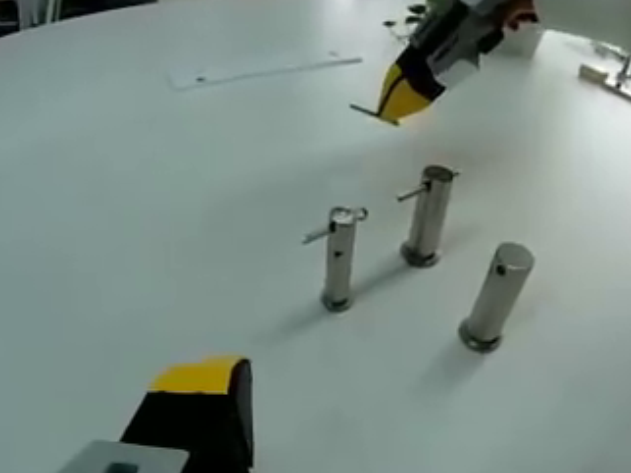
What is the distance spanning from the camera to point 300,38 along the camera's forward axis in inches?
26.07

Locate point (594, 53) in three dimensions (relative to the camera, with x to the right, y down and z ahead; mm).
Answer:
(830, -560, 966)

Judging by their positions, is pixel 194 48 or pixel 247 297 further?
pixel 194 48

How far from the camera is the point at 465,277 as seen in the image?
0.848ft

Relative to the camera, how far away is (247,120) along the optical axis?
410mm

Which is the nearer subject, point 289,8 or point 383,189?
point 383,189

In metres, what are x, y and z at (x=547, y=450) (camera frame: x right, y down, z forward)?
(0.104, 0.112, 0.164)

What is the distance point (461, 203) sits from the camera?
0.322 m

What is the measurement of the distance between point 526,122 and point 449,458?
44.1 cm

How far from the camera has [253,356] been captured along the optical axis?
0.212 metres

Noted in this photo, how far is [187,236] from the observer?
0.278m

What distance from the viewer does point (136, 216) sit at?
288 mm

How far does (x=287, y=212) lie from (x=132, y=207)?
0.400ft

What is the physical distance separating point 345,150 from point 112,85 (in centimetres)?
33.1

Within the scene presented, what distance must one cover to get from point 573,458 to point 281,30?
746mm

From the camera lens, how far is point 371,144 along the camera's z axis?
0.386m

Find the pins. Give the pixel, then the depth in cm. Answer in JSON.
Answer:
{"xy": [428, 212], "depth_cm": 24.2}
